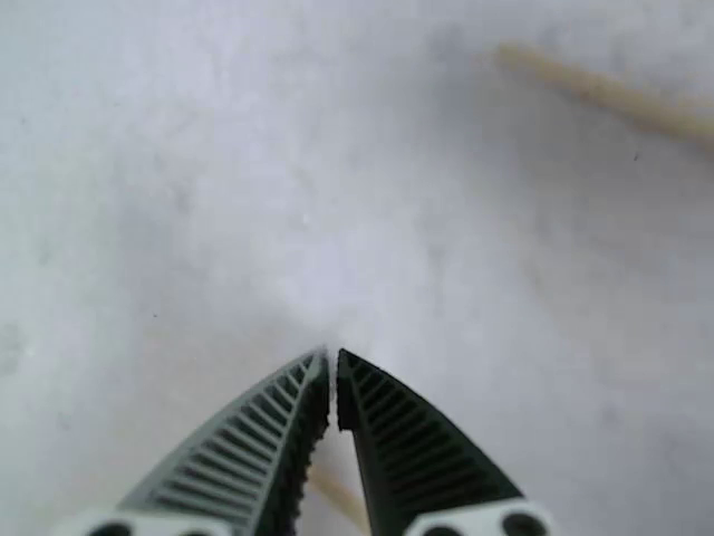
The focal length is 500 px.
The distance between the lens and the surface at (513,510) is seven centimetres.
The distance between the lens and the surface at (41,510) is sixteen centimetres.
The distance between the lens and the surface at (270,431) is ten centimetres.
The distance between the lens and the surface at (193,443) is nine centimetres.
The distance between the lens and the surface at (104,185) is eighteen centimetres.
